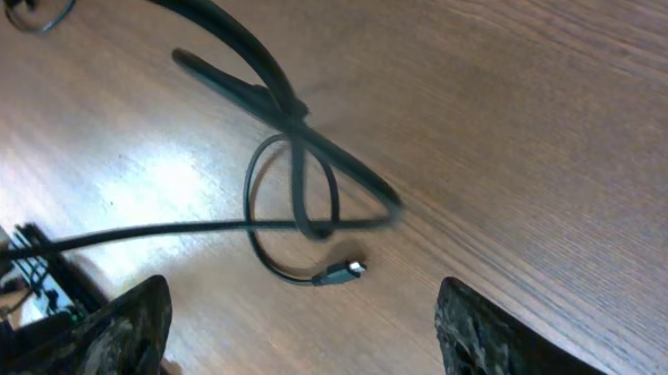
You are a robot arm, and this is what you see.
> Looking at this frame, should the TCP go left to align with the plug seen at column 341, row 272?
no
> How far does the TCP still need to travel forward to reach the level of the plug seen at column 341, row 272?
approximately 0.181 metres
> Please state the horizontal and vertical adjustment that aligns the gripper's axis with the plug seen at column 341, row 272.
right by 0.033 metres, then down by 0.142 metres
